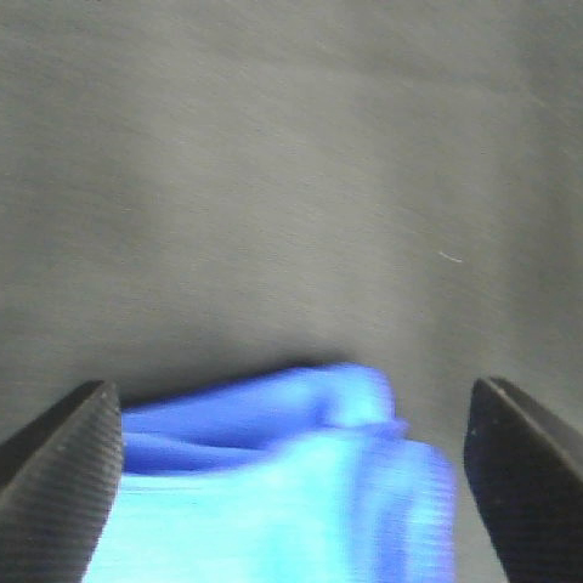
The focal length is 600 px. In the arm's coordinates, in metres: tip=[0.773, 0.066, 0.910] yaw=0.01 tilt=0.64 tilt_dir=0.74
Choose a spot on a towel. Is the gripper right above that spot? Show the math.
Towel: at (284, 476)
Going straight down, the gripper lands at: (99, 348)
Offset right in the picture ~ 0.076 m
Offset up in the picture ~ -0.058 m
Picture right, in the arm's axes = (cos(yaw), sin(yaw)) = (cos(0.01), sin(0.01)) = (1.000, 0.010)
Picture up, in the arm's axes = (-sin(yaw), cos(yaw)) = (-0.010, 1.000)
Move = offset right * picture right + offset up * picture up = 0.076 * (1.000, 0.010) + (-0.058) * (-0.010, 1.000) = (0.077, -0.057) m
Target = tip + move = (0.773, 0.066) + (0.077, -0.057) = (0.850, 0.009) m
Distance to move = sqrt(0.077**2 + (-0.057)**2) = 0.096 m
Lined up (within 0.02 m)? 0.096 >= 0.02, so no
